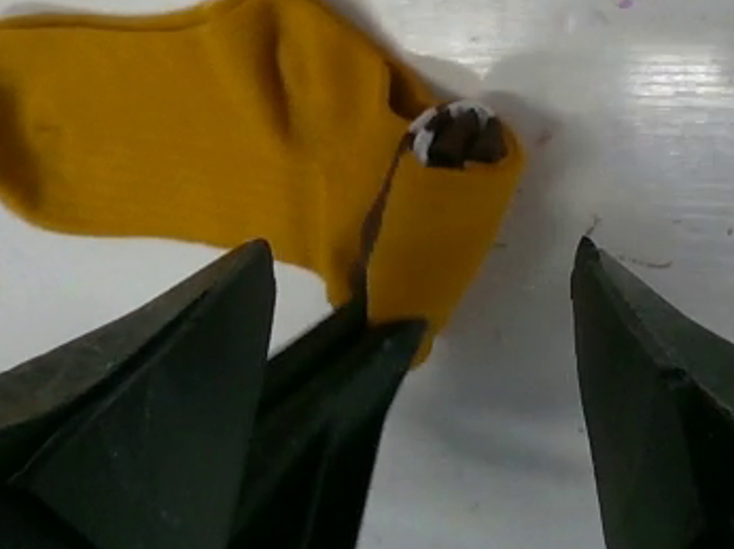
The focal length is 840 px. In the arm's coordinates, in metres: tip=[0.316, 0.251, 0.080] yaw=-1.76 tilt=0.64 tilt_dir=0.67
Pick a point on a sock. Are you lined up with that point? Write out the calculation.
Sock: at (247, 115)
Going straight down, the gripper lands at: (576, 118)
Offset right in the image ≈ -0.102 m
Offset up in the image ≈ -0.019 m
Image right, in the arm's axes = (cos(yaw), sin(yaw)) = (cos(-1.76), sin(-1.76)) = (-0.188, -0.982)
Image up, in the arm's axes = (-sin(yaw), cos(yaw)) = (0.982, -0.188)
Move = offset right × image right + offset up × image up = -0.102 × (-0.188, -0.982) + (-0.019) × (0.982, -0.188) = (0.001, 0.104) m
Target = tip + move = (0.316, 0.251) + (0.001, 0.104) = (0.317, 0.355) m
Distance to move = √(0.001² + 0.104²) = 0.104 m
Lined up (within 0.02 m)? 0.104 ≥ 0.02, so no
